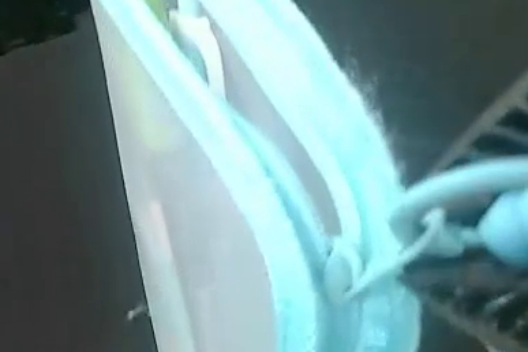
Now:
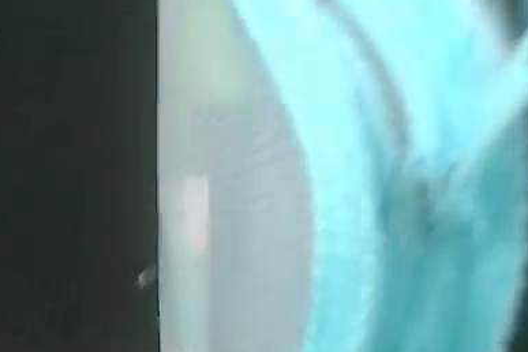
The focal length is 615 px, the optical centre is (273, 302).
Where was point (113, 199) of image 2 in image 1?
[98, 234]
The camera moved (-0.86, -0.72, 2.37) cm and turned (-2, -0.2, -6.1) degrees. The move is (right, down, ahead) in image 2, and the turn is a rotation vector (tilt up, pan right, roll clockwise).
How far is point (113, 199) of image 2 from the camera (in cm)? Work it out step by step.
Match in image 1: (98, 234)
Lens distortion: small
Without the rotation = (98, 234) rotated by (2, 0.2, 6.1) degrees = (109, 194)
Parallax in y = 194 − 199 = -5 px, too small to triangulate
Depth by eye ≈ 37.0 cm
